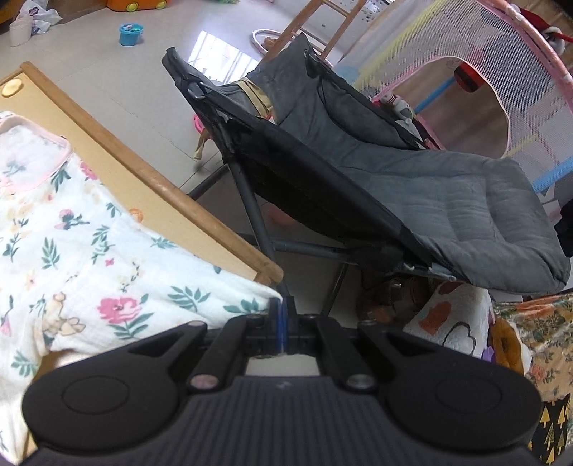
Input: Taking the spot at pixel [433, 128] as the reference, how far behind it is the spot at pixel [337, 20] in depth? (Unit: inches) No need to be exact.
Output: Around 28 inches.
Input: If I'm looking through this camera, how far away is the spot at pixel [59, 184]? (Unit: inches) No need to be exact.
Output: Around 7 inches.
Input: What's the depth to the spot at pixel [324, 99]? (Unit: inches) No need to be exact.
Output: Around 27 inches.
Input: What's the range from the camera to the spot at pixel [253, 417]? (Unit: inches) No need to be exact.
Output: Around 2 inches.
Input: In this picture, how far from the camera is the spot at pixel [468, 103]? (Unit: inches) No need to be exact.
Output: Around 62 inches.
